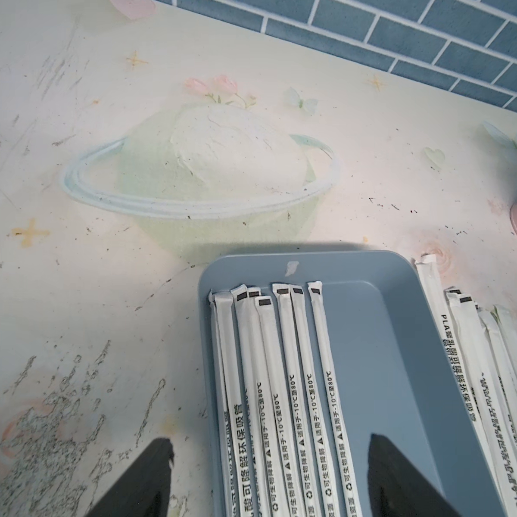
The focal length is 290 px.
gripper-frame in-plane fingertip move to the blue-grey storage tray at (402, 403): 11.2 cm to the right, 10.9 cm down
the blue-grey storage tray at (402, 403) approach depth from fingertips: 10.9 cm
